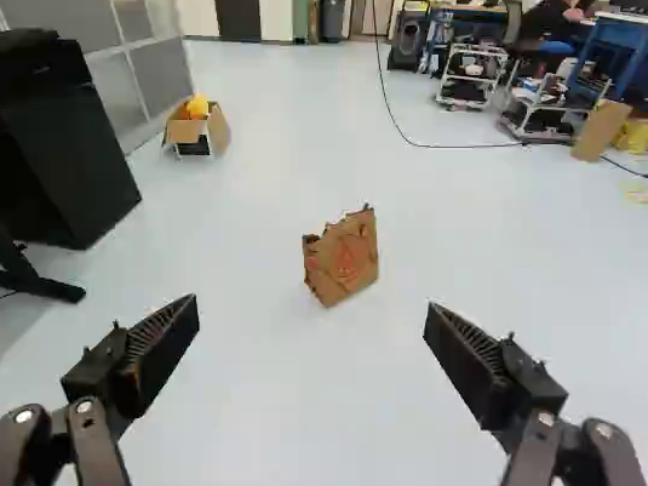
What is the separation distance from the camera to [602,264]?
1.47m

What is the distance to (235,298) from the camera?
118.3cm

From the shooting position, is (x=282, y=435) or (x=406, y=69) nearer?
(x=282, y=435)

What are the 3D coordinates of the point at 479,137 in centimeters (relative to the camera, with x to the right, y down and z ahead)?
(138.5, -95.0, 266.6)

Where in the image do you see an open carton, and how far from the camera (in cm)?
(198, 130), 185.4 cm

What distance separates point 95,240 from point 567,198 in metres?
2.78

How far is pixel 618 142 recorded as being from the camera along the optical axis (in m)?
2.62

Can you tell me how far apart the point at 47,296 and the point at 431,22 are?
5.53m

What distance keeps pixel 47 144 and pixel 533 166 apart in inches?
115.65

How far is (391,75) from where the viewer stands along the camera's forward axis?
4.39 metres

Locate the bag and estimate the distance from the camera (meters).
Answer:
[343,261], 1.151 meters

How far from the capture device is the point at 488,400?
4.83 inches

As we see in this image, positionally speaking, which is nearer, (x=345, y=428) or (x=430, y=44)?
(x=345, y=428)

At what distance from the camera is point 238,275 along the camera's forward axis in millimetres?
1279

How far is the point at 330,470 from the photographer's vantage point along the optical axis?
30.72 inches

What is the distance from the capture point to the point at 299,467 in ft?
2.56

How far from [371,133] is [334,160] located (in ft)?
2.09

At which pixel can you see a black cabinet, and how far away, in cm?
(63, 150), 112.2 cm

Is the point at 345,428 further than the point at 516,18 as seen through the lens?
No

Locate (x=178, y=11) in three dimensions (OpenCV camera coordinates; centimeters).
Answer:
(-120.5, -191.8, 230.8)
